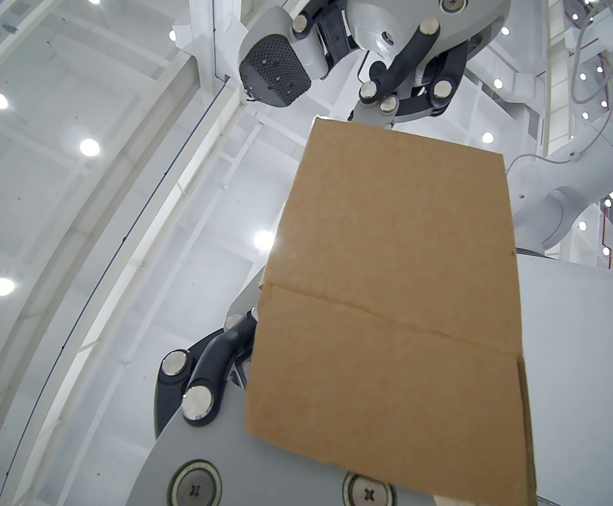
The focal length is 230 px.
i need the depth for the ceiling lights at pixel (90, 147)
(in meters)
Answer:
~3.48 metres
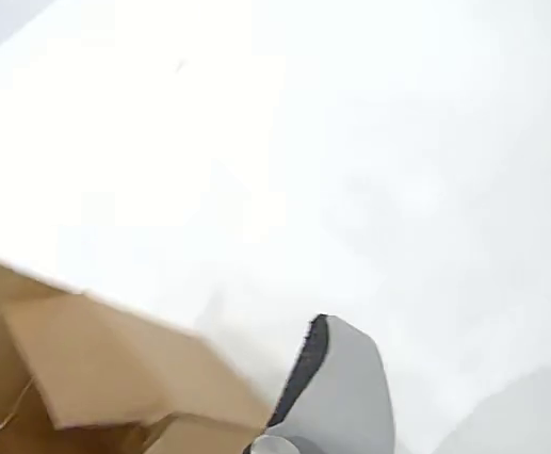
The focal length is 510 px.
i need the depth for the spot at (158, 100)
(in meters)
Answer:
~0.34 metres
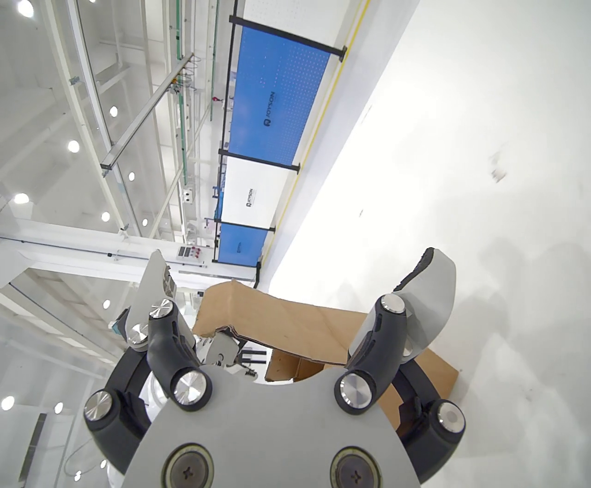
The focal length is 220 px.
i need the depth for the spot at (461, 201)
(in meters)
Answer:
~0.16 metres
